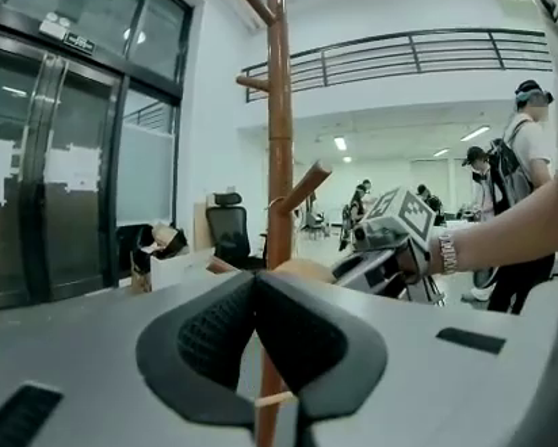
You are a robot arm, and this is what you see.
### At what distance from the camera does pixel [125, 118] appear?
75.3 inches

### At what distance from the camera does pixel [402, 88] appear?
96.5 inches

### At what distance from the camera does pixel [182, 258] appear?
84.0 inches

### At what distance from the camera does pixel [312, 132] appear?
148.9 inches

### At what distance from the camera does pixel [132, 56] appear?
66.2 inches

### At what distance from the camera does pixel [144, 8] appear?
59.3 inches

